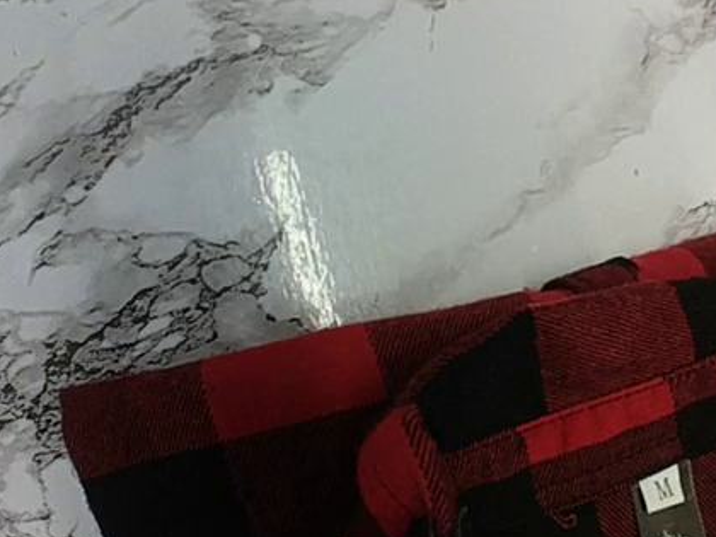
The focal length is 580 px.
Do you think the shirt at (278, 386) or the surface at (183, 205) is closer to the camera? shirt at (278, 386)
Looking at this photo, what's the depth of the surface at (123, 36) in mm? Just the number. 152
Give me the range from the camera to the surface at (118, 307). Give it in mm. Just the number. 145
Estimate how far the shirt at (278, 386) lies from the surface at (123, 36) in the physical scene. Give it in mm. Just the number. 110
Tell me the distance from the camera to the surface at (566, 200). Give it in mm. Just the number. 163
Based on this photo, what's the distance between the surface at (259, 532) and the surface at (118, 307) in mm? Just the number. 68
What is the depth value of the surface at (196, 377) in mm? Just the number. 125
